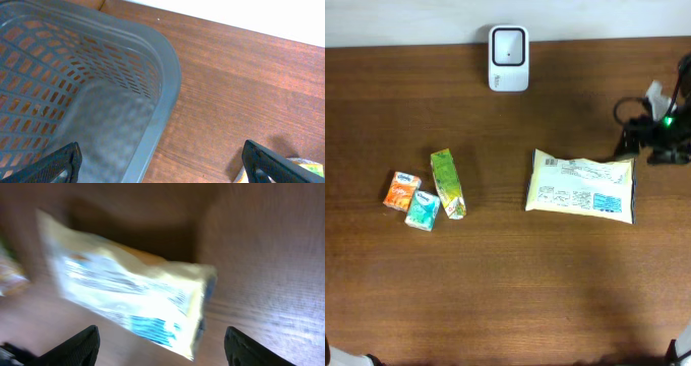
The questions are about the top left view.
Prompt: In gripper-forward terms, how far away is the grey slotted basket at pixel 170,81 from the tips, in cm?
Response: ~7.5 cm

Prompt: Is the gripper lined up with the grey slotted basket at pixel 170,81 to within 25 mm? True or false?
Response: true

